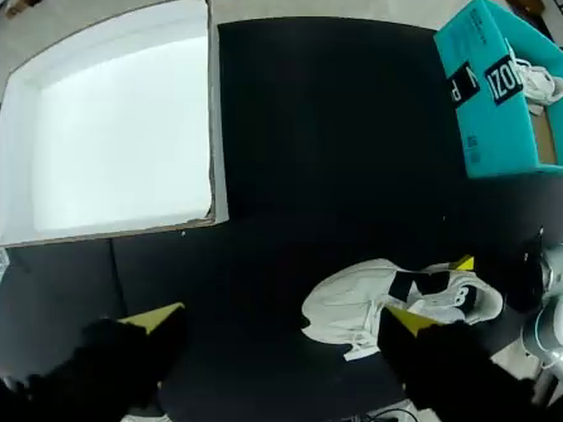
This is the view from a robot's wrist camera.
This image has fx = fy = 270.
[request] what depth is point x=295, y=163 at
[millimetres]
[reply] 352 millimetres
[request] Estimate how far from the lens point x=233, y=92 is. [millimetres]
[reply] 344 millimetres
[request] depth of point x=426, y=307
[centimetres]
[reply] 26.5 centimetres
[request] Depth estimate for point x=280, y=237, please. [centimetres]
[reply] 35.1 centimetres
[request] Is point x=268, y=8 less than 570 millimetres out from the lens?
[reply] yes
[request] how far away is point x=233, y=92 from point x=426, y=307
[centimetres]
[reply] 37.7 centimetres
